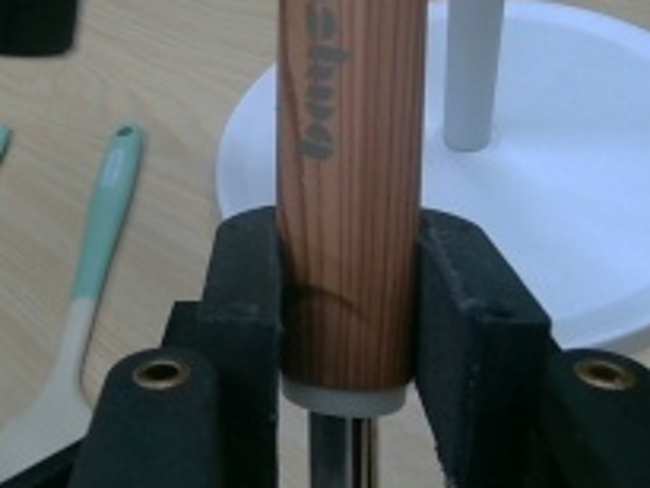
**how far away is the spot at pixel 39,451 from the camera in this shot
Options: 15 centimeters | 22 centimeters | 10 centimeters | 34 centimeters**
22 centimeters

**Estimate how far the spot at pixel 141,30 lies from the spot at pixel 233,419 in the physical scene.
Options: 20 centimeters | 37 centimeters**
37 centimeters

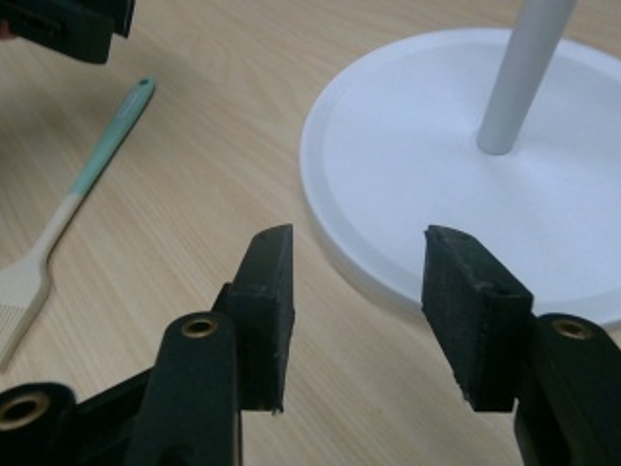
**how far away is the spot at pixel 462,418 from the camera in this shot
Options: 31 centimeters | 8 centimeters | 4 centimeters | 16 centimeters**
16 centimeters

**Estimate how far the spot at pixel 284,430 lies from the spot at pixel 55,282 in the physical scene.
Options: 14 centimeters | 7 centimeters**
14 centimeters

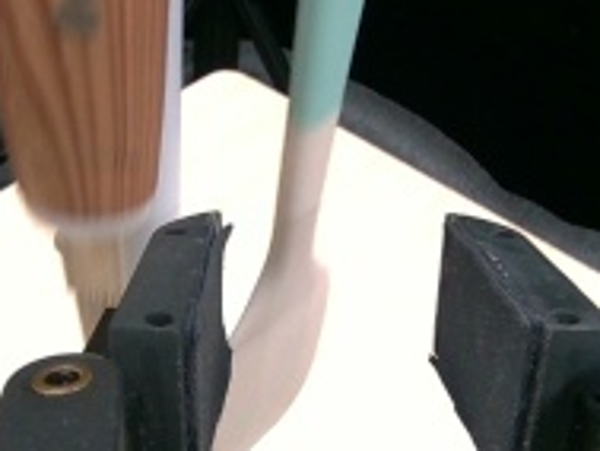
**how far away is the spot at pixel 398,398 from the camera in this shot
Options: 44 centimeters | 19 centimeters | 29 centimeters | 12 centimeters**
44 centimeters

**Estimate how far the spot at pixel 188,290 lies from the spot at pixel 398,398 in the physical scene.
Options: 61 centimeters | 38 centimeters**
38 centimeters

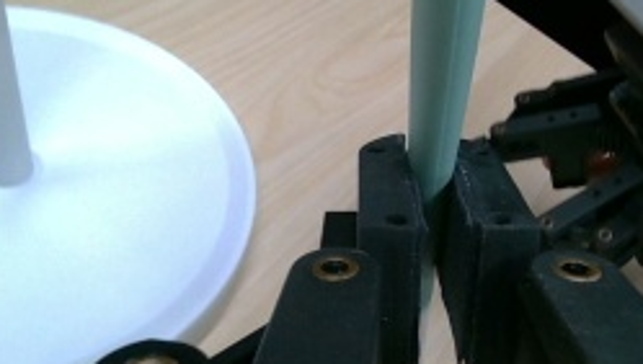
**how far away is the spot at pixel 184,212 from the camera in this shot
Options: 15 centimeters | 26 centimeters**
26 centimeters

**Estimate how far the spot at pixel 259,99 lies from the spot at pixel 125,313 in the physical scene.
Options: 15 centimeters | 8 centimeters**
15 centimeters

